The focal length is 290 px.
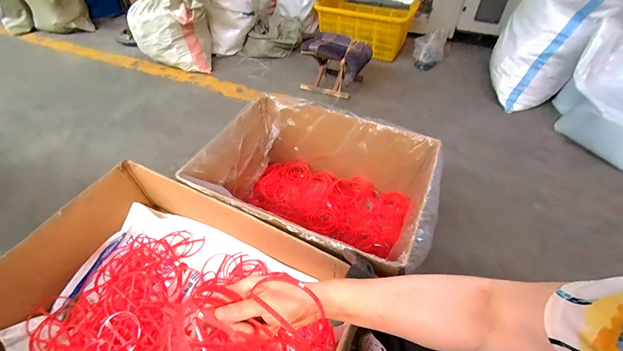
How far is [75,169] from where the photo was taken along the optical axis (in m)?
1.172

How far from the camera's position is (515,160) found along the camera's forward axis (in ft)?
4.174

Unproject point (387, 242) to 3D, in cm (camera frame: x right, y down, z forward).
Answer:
(22.8, 20.2, 88.1)

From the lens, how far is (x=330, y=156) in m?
1.008

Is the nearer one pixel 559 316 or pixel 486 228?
pixel 559 316

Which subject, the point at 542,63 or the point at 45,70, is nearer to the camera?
the point at 542,63

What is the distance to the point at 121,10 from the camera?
208.8 cm

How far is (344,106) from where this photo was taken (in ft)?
5.098

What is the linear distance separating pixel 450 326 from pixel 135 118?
1511 millimetres

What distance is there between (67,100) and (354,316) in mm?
1789

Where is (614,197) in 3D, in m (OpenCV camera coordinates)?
(1.150, 0.082, 1.106)

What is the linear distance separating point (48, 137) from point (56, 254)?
35.93 inches

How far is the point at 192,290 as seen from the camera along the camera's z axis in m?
0.695

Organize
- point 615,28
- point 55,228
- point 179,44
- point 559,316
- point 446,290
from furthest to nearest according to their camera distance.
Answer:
1. point 179,44
2. point 615,28
3. point 55,228
4. point 446,290
5. point 559,316

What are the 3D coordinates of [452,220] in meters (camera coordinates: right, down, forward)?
(0.492, 0.157, 1.015)

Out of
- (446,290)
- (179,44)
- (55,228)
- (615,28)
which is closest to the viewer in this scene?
(446,290)

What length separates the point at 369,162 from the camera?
3.109 feet

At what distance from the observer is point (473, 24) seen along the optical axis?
1846 mm

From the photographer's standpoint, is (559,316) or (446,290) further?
(446,290)

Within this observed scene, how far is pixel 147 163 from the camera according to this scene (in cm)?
118.3

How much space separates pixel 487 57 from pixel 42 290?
231.8 centimetres

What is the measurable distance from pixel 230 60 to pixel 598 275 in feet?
6.495

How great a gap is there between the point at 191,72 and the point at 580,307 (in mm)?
1847
